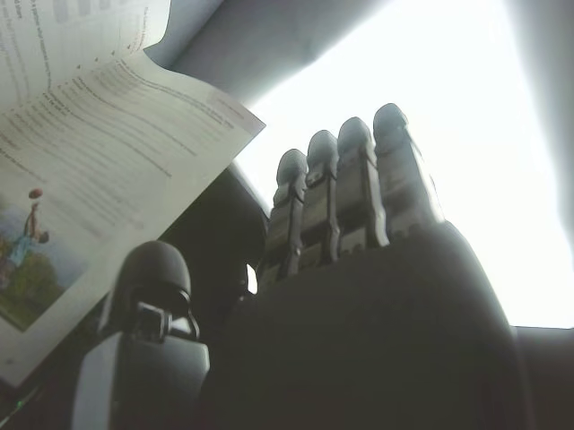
- Point (434, 82) — depth?
- 39.1 centimeters.
- Point (48, 46) — depth?
- 19.0 centimeters.
- Point (558, 29) — depth?
- 30.6 centimeters.
- Point (195, 41) — depth?
- 49.5 centimeters.
- Point (203, 61) — depth?
- 51.7 centimeters.
- Point (501, 20) — depth?
- 32.2 centimeters.
